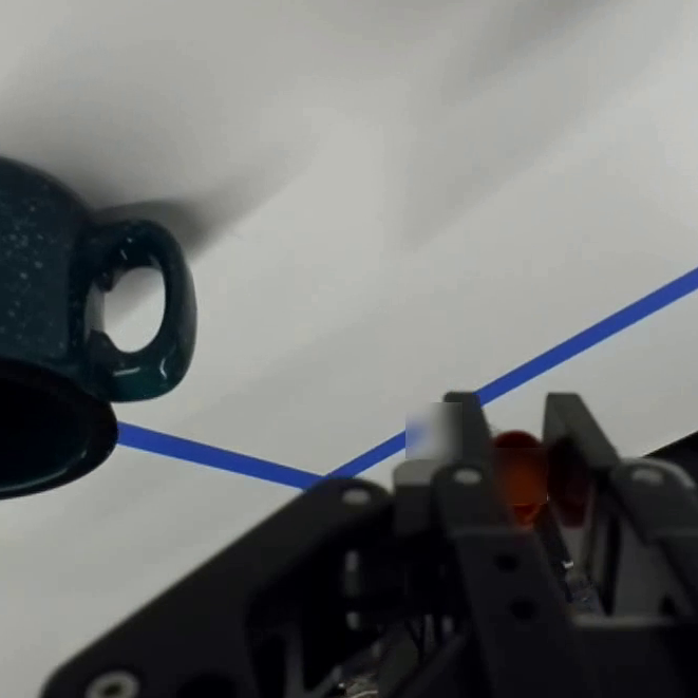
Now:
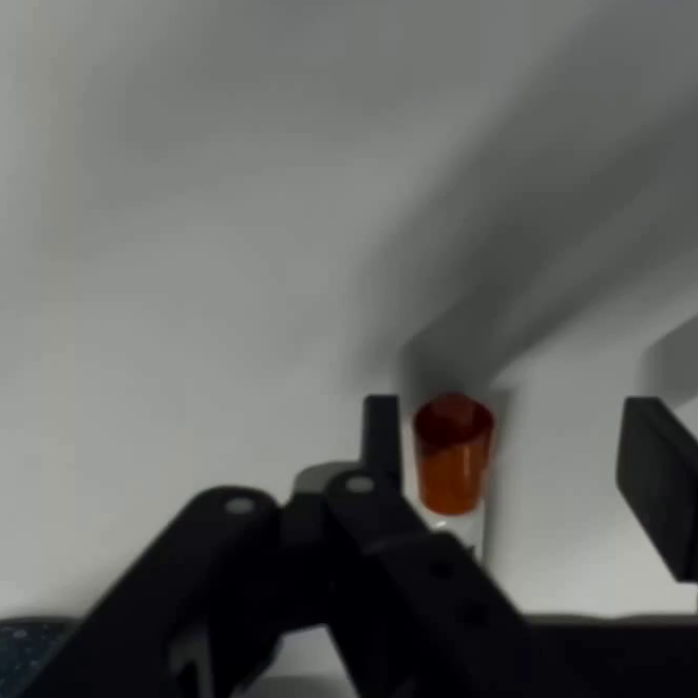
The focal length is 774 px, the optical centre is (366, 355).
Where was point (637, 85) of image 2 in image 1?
out of view
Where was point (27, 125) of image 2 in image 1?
out of view
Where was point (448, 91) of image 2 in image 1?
out of view
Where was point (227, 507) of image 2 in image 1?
on the gripper
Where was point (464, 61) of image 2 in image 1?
out of view
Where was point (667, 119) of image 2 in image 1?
out of view
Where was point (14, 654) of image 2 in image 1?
out of view
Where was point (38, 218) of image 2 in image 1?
out of view
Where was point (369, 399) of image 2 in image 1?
on the gripper
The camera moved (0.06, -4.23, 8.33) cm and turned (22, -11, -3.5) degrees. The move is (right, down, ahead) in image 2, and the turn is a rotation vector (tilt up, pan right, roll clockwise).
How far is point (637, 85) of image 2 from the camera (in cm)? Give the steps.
In image 1: out of view, so can't triangulate
Depth by eye: about 14.4 cm
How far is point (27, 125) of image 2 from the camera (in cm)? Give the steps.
In image 1: out of view, so can't triangulate
Depth by eye: about 14.3 cm
